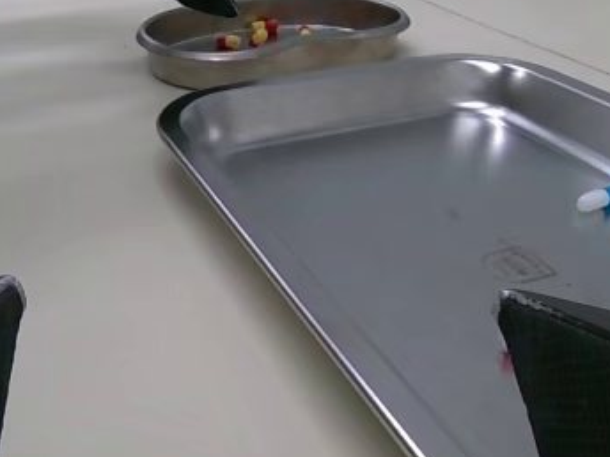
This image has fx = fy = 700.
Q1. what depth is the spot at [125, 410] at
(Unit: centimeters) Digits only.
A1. 19.2

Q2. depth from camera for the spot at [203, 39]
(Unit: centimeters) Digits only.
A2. 46.9

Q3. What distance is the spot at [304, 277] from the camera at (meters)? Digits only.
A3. 0.225

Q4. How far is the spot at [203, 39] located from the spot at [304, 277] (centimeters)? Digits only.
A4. 29.1

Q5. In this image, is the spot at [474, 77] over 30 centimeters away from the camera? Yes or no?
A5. Yes.

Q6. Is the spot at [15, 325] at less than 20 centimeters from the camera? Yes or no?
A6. Yes.

